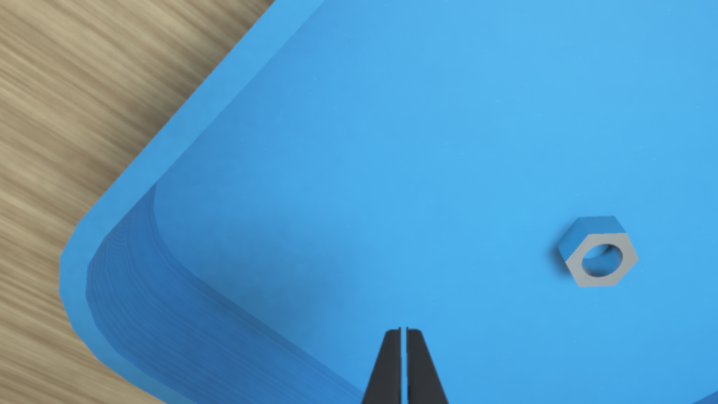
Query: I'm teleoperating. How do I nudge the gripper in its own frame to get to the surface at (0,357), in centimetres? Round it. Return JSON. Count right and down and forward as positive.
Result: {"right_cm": -19, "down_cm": 9, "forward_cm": 9}
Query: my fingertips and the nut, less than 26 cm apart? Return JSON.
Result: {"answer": true}
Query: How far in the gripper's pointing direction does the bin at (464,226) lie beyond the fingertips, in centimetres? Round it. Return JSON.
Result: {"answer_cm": 9}
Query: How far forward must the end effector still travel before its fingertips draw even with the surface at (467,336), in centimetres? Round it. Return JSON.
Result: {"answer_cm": 9}
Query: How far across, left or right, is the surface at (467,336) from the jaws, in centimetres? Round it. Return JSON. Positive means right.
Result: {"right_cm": 3}
